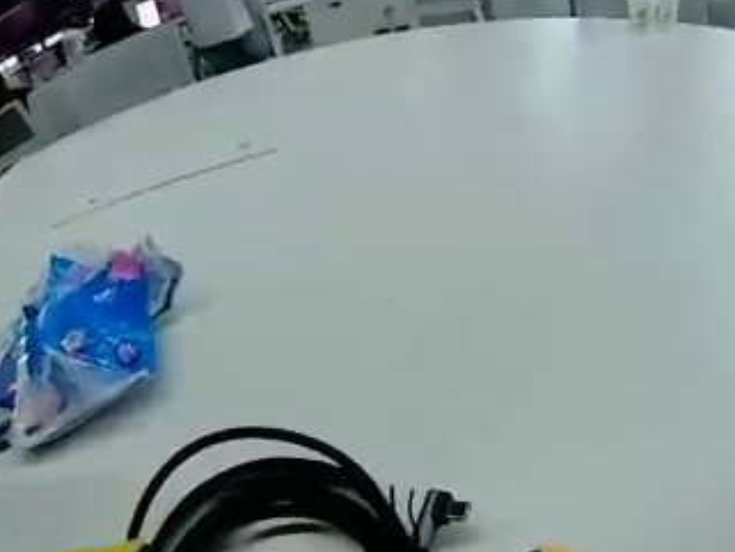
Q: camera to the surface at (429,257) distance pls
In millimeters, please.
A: 289 millimeters.
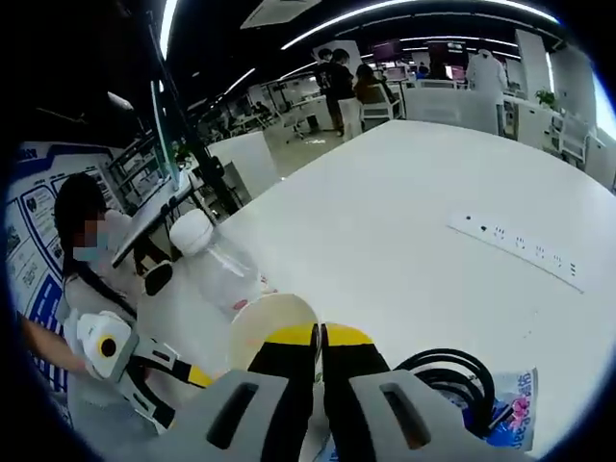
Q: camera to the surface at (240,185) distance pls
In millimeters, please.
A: 1792 millimeters.
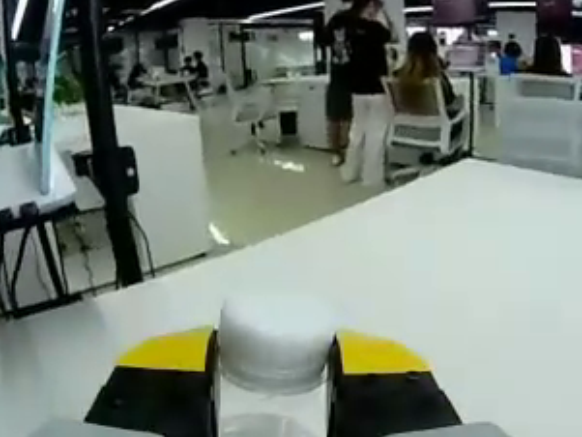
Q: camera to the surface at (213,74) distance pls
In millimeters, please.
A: 4611 millimeters.
